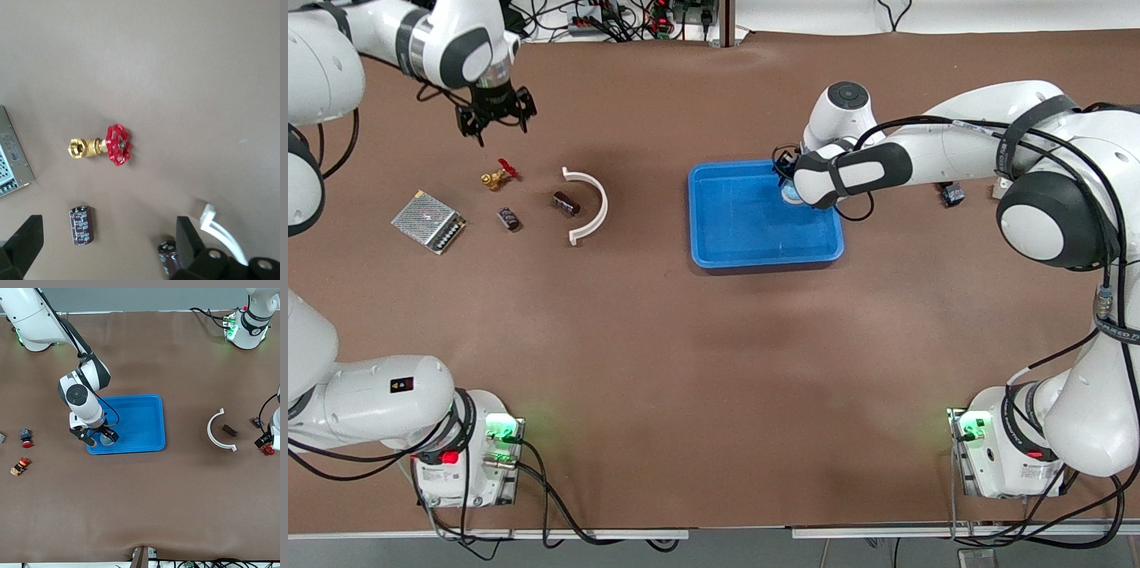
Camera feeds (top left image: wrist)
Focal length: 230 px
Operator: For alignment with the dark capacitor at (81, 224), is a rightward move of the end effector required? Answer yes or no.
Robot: no
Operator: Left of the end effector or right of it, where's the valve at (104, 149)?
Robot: Left, judging by the image.
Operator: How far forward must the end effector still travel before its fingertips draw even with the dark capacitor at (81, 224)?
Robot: Something like 139 mm.
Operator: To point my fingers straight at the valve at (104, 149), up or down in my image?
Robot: I'd say up.
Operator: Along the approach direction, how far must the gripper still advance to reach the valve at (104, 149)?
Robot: 124 mm or so.
